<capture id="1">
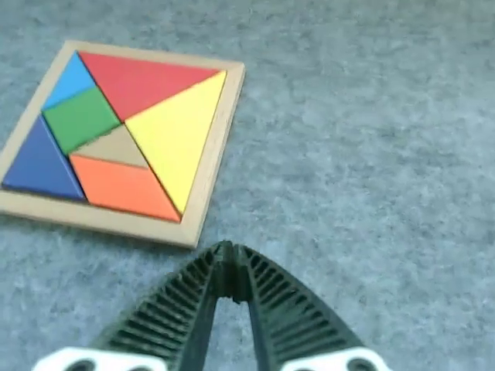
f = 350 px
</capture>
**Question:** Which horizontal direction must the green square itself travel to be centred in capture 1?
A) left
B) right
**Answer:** B) right

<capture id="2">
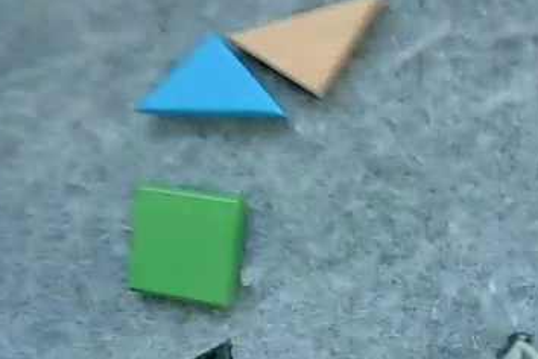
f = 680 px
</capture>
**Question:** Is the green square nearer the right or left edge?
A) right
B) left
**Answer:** B) left

